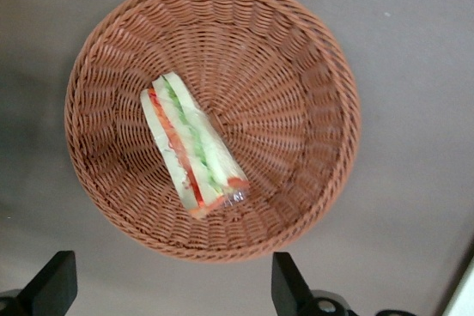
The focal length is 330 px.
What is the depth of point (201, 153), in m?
0.291
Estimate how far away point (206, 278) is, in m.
0.445
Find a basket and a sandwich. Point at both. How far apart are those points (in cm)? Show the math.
Basket: pixel (301, 75), depth ≈ 34.3 cm
Sandwich: pixel (193, 146), depth ≈ 29.6 cm
Offset across the image ≈ 13.2 cm
Depth offset = 34.3 - 29.6 = 4.7 cm
Straight-line distance = √(offset across the image² + depth offset²) = √(13.2² + 4.7²) = 14.0 cm
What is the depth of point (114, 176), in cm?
38.2
